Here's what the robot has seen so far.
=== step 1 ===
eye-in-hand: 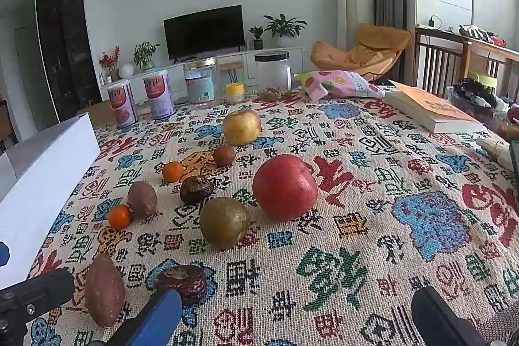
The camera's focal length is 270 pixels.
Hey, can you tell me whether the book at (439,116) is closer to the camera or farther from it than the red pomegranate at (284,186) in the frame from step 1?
farther
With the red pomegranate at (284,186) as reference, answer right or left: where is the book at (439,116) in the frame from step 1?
right
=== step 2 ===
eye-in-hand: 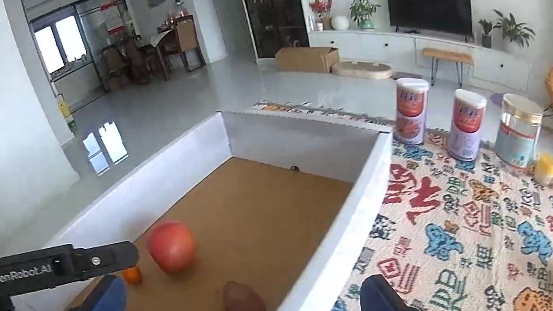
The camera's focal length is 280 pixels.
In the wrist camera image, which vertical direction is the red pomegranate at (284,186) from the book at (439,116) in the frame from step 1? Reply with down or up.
down
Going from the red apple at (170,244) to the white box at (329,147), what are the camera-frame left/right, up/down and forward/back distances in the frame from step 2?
right: 21.5 cm / up: 12.9 cm / forward: 8.0 cm
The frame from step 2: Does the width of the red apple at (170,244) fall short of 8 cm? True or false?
true
